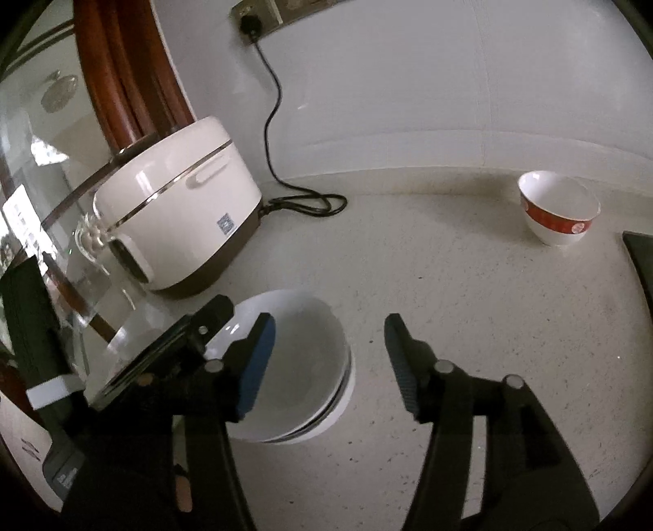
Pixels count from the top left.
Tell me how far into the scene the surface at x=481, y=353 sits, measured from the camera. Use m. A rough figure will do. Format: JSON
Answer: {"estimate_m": 0.16}
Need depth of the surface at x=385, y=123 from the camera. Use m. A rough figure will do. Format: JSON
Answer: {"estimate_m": 0.32}
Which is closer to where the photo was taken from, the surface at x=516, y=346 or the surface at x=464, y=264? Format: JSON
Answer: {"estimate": "surface at x=516, y=346"}
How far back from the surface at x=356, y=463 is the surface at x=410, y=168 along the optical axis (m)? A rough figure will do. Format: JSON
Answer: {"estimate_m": 0.21}
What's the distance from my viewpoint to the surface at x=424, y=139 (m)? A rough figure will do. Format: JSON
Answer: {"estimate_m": 0.31}
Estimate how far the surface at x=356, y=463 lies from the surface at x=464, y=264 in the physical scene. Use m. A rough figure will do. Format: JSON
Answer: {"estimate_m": 0.21}
